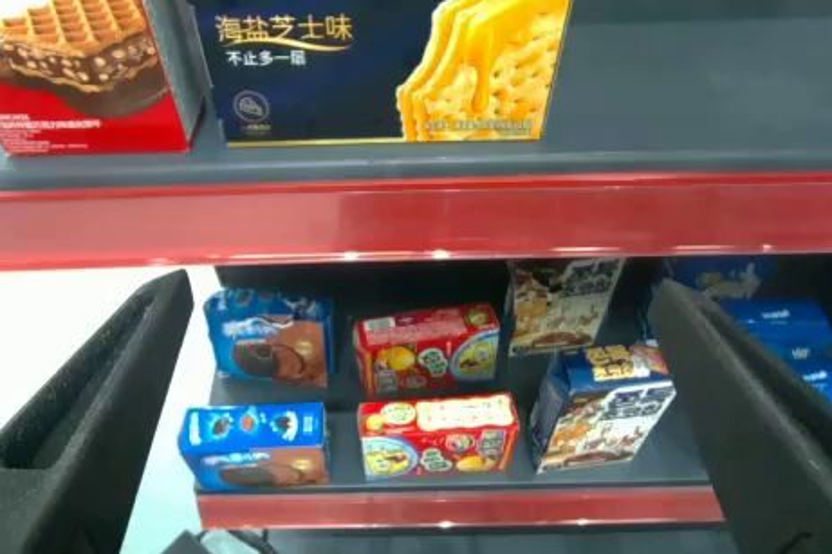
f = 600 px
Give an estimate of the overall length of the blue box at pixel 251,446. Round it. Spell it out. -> Thirteen centimetres
